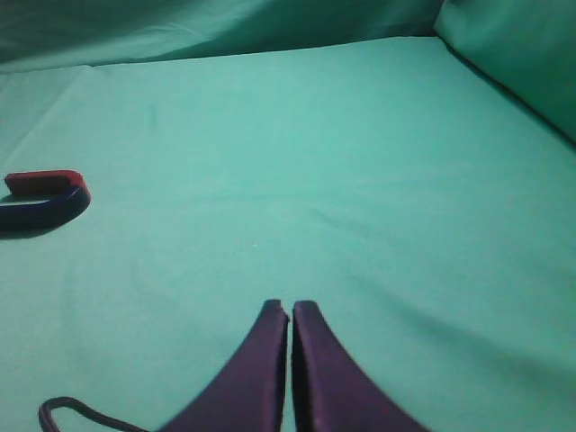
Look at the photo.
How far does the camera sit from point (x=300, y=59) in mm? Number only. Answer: 618
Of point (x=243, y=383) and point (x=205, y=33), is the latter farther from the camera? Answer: yes
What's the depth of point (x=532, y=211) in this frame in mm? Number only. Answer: 337
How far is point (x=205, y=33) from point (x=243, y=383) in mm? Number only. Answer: 663
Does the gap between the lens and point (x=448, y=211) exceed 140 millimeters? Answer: yes
